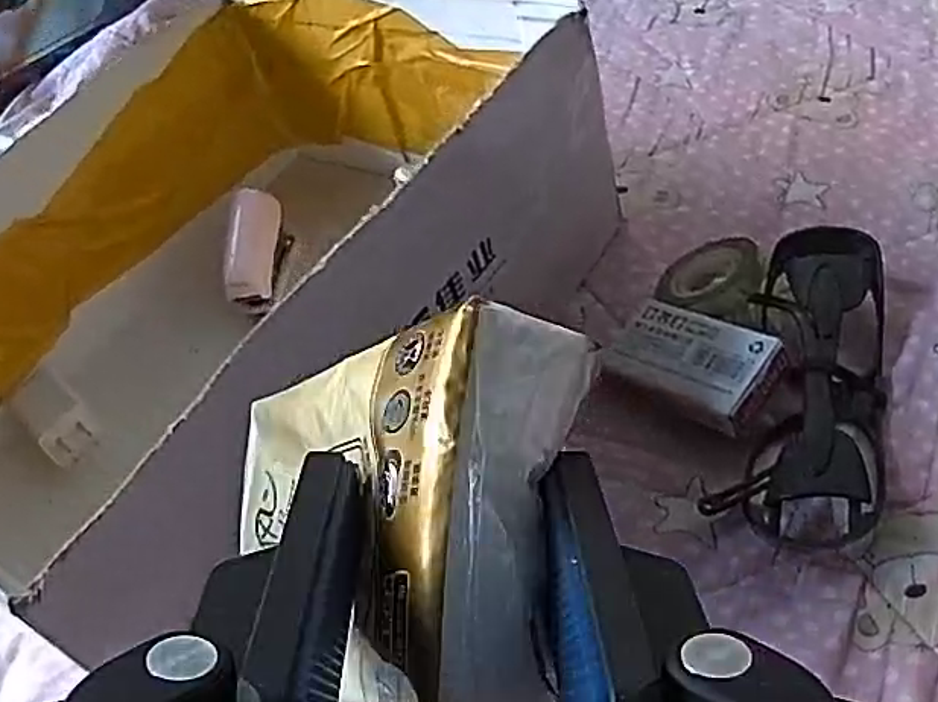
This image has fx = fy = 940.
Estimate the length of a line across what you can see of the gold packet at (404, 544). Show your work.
Physical size: about 4.4 cm
Endpoints: (390, 666), (430, 319)
Apparent size = sqrt((430 - 390)^2 + (666 - 319)^2) = 349 px
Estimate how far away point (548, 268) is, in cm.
38.9
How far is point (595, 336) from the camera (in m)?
0.396
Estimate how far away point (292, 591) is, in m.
0.090
